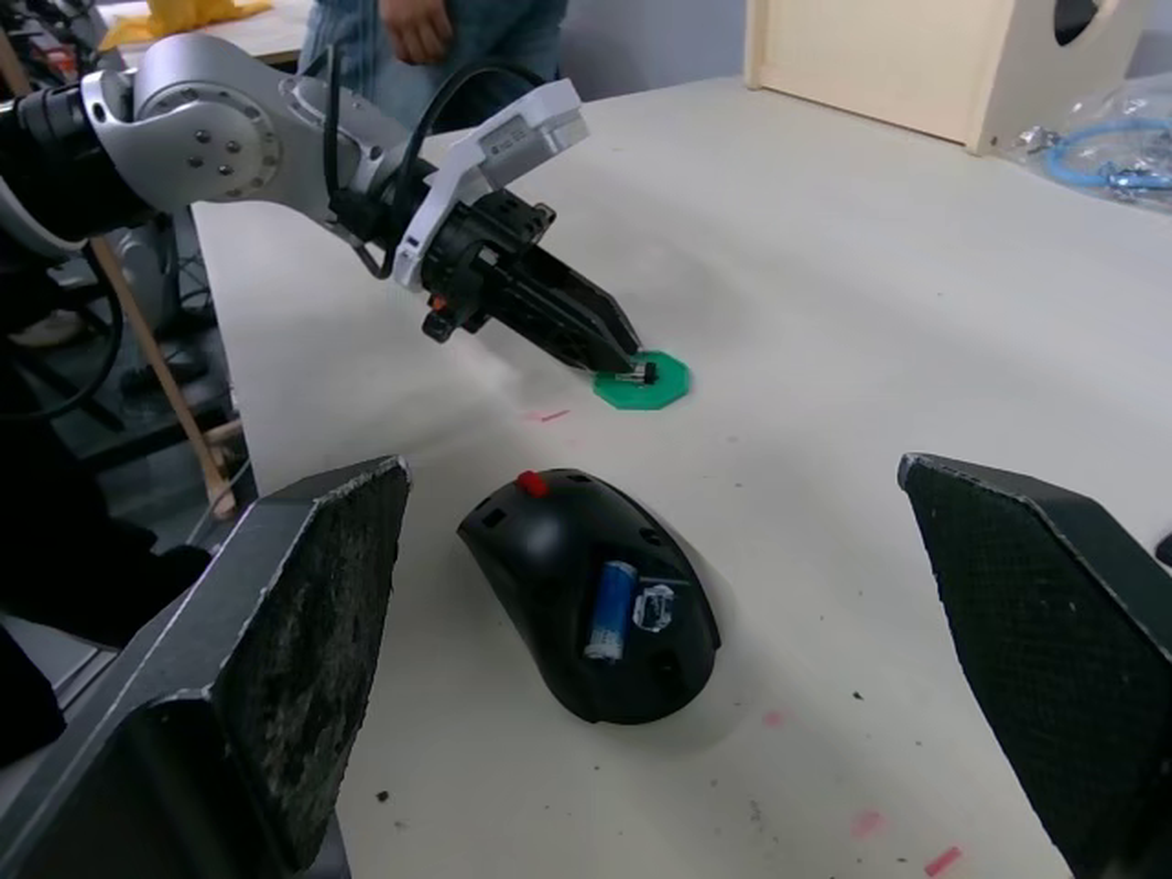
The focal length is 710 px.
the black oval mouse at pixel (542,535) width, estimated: 5.8 cm
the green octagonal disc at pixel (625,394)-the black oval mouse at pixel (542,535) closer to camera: the black oval mouse
